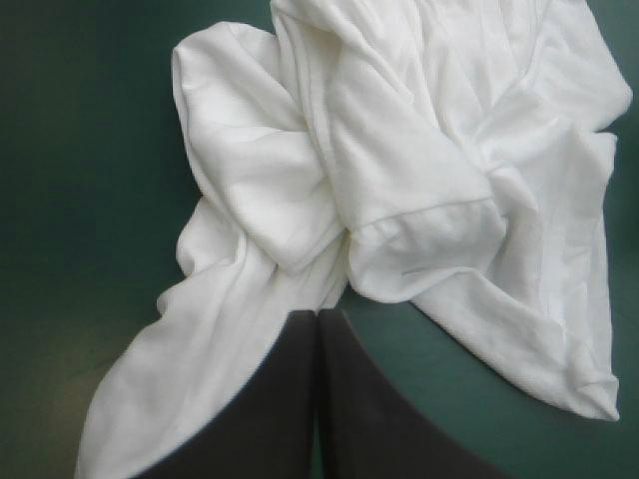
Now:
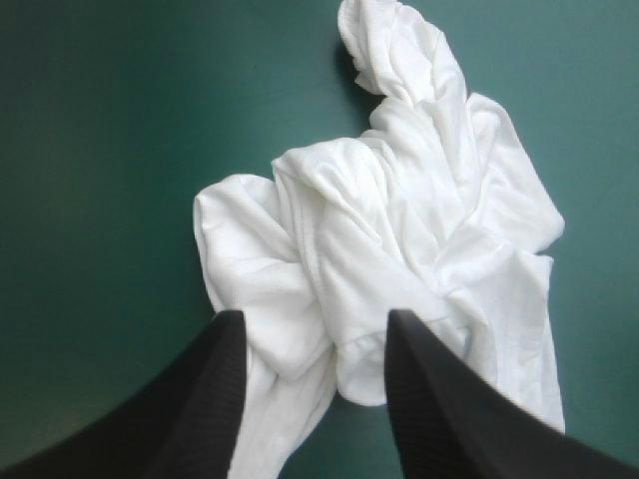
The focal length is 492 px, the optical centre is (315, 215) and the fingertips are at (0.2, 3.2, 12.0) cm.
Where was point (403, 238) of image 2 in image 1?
[441, 97]
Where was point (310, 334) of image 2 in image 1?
[316, 218]
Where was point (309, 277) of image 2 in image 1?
[316, 148]
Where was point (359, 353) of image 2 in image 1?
[379, 239]
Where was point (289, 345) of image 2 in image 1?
[290, 231]
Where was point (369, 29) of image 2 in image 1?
out of view
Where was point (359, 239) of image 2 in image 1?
[385, 94]
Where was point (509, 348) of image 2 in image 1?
[553, 243]
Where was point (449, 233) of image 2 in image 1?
[496, 97]
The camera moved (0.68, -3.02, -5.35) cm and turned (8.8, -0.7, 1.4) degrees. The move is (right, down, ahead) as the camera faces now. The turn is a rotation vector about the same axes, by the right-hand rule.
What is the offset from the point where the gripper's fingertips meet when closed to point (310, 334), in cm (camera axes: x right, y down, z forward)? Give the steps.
In image 1: (316, 218)
Lens distortion: small
With the camera's turn undone = (316, 218) rotated by (-8.8, 0.7, -1.4) degrees = (323, 294)
Disparity in y = 294 − 334 = -40 px
Pixels from centre = 294 − 215 = 79 px
Depth = (focal length × move down − pixels from centre × move ahead) / disparity = (492 × (-3.02) − 79 × (-5.35)) / (-40) = (-1485.84 − (-422.65)) / (-40) = -1063.19 / (-40) = 26.6 cm
Right of the camera = (x − centre x) × depth / focal length = (310 − 315) × 26.6 / 492 = -0.3 cm
Down from the camera = (y − centre y) × depth / focal length = (334 − 215) × 26.6 / 492 = 6.4 cm
Offset = (right, down, depth) − fingertips = (-0.3, 6.4, 26.6) − (0.2, 3.2, 12.0) = (-0.5, 3.2, 14.6) cm
If I closed now, would that point be between the fingertips? no
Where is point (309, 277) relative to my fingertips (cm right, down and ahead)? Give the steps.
In image 1: (316, 148)
Lens distortion: small
With the camera's turn undone = (316, 148) rotated by (-8.8, 0.7, -1.4) degrees = (321, 224)
Disparity in y = 224 − 277 = -53 px
Pixels from centre = 224 − 215 = 9 px
Depth = (focal length × move down − pixels from centre × move ahead) / disparity = (492 × (-3.02) − 9 × (-5.35)) / (-53) = (-1485.84 − (-48.15)) / (-53) = -1437.69 / (-53) = 27.1 cm
Right of the camera = (x − centre x) × depth / focal length = (309 − 315) × 27.1 / 492 = -0.3 cm
Down from the camera = (y − centre y) × depth / focal length = (277 − 215) × 27.1 / 492 = 3.4 cm
Offset = (right, down, depth) − fingertips = (-0.3, 3.4, 27.1) − (0.2, 3.2, 12.0) = (-0.5, 0.2, 15.1) cm
If I closed now, would that point be between the fingertips? no
